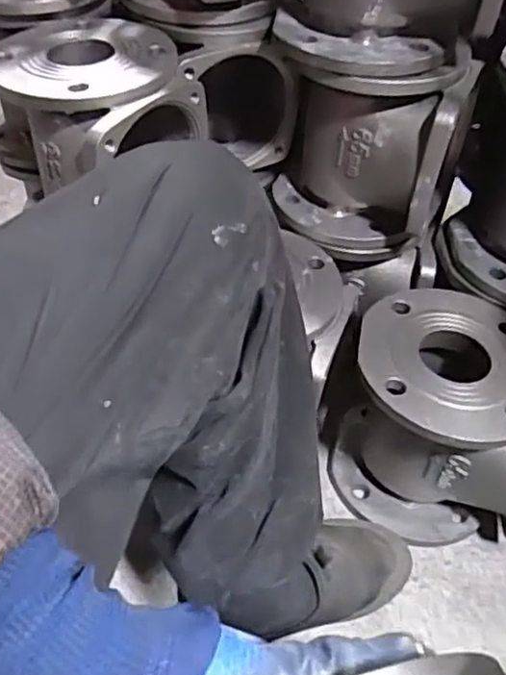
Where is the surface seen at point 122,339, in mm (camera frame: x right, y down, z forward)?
(-66, 1, 326)

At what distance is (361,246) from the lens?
2.311 feet

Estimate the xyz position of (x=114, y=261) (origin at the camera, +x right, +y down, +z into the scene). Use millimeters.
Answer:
(-70, -39, 327)

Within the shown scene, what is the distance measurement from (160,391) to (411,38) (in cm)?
42.5

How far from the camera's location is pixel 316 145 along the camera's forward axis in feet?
2.239

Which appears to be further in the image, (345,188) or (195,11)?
(345,188)

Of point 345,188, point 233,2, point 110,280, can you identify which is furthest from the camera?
point 345,188

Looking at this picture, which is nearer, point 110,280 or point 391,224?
point 110,280

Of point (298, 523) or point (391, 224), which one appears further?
point (391, 224)

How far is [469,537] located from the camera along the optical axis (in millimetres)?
709

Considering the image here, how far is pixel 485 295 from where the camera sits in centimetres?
66.8

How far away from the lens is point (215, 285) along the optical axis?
0.335 metres

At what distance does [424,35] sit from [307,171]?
218mm

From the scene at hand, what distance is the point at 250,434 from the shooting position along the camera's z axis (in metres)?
0.407

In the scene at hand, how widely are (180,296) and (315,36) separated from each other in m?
0.375

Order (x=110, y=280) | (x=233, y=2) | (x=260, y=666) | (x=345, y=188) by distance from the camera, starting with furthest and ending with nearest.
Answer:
(x=345, y=188) > (x=233, y=2) > (x=110, y=280) > (x=260, y=666)

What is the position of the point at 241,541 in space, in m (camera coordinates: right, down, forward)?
(-0.009, 0.152, 0.508)

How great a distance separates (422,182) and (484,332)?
155mm

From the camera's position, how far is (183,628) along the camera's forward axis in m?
0.265

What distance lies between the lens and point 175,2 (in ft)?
2.110

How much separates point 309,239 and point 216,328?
0.395 m

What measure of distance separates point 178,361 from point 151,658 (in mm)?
137

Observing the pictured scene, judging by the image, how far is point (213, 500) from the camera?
0.463 m
